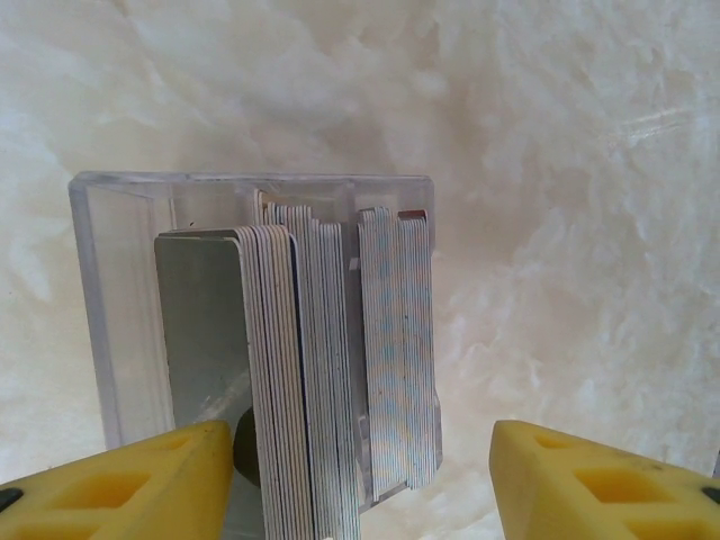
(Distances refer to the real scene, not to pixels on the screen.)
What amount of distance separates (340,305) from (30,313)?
0.330 feet

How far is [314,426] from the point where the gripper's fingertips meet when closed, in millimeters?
16

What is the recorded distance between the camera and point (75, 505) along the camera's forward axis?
0.216 feet

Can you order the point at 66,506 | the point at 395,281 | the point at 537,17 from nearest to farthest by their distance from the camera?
the point at 66,506, the point at 395,281, the point at 537,17

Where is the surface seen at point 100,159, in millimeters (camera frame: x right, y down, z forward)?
(-83, -37, 140)

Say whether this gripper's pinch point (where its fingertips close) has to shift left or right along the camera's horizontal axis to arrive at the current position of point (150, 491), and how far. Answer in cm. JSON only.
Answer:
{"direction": "left", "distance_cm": 3.1}

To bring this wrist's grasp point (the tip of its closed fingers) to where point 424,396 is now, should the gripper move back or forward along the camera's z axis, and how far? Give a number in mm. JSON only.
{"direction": "forward", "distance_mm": 38}

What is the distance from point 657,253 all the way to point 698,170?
71 millimetres

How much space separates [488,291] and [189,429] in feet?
0.556

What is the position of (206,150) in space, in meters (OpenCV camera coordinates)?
(-0.054, -0.044, 0.155)

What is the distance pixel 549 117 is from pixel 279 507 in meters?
0.223

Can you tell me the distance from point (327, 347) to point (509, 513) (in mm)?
52

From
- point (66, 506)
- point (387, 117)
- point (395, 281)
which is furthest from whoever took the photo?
point (387, 117)

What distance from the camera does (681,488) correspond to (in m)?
0.063

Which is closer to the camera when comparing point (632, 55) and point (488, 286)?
point (488, 286)

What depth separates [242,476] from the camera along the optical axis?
9.9 cm

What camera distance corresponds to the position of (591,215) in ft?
0.832

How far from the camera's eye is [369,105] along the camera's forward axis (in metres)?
0.182

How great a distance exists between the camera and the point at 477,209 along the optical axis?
0.214m

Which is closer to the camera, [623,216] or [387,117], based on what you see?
[387,117]

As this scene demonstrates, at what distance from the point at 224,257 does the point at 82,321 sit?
0.080 metres

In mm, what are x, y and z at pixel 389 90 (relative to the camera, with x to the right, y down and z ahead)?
(12, -78, 186)

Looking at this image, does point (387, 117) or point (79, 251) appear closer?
point (79, 251)

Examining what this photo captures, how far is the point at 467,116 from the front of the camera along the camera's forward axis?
0.676 feet

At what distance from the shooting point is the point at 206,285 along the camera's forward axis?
0.100m

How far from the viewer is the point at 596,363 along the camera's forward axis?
0.882 ft

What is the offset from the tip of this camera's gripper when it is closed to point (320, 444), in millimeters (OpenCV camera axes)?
(-10, 5, 12)
